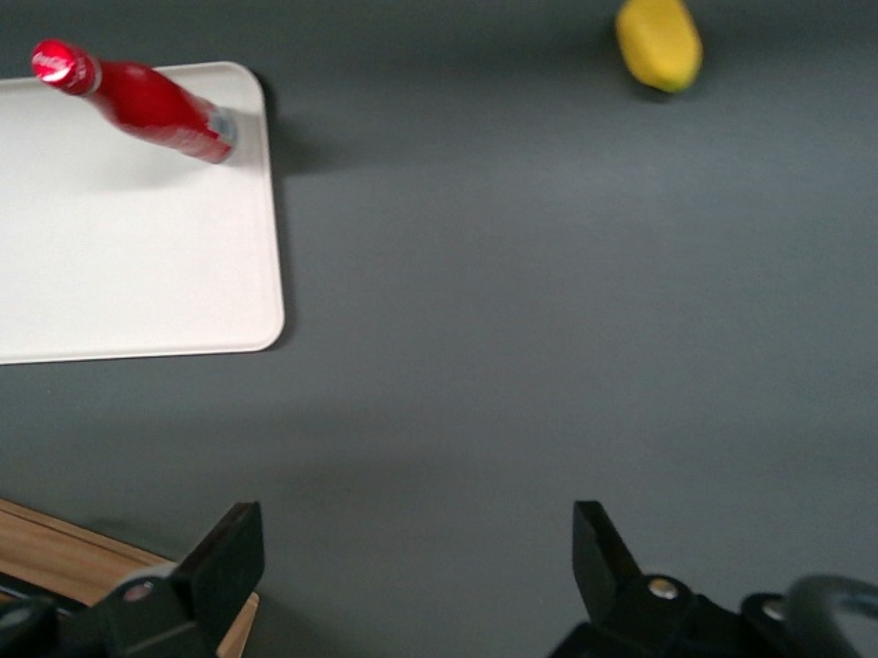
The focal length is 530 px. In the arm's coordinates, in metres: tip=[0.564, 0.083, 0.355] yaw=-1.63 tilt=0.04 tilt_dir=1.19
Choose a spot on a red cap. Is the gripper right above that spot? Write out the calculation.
Red cap: pixel (62, 65)
Spot straight below the gripper: (452, 342)
Error right in the picture ≈ -0.221 m
Error up in the picture ≈ 0.197 m
Picture right, in the arm's axes = (cos(yaw), sin(yaw)) = (cos(-1.63), sin(-1.63)) = (-0.059, -0.998)
Picture up, in the arm's axes = (-sin(yaw), cos(yaw)) = (0.998, -0.059)
Move = error right · picture right + error up · picture up = -0.221 · (-0.059, -0.998) + 0.197 · (0.998, -0.059) = (0.210, 0.209) m
New position = tip + move = (0.564, 0.083) + (0.210, 0.209) = (0.774, 0.292) m
Length of the move = √(0.210² + 0.209²) = 0.296 m
Lined up (within 0.02 m)? 0.296 ≥ 0.02, so no
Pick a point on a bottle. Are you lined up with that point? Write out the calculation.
Bottle: pixel (132, 95)
Spot straight below the gripper: (452, 342)
Error right in the picture ≈ -0.209 m
Error up in the picture ≈ 0.194 m
Picture right, in the arm's axes = (cos(yaw), sin(yaw)) = (cos(-1.63), sin(-1.63)) = (-0.059, -0.998)
Picture up, in the arm's axes = (-sin(yaw), cos(yaw)) = (0.998, -0.059)
Move = error right · picture right + error up · picture up = -0.209 · (-0.059, -0.998) + 0.194 · (0.998, -0.059) = (0.206, 0.197) m
New position = tip + move = (0.564, 0.083) + (0.206, 0.197) = (0.770, 0.280) m
Length of the move = √(0.206² + 0.197²) = 0.285 m
Lined up (within 0.02 m)? 0.285 ≥ 0.02, so no
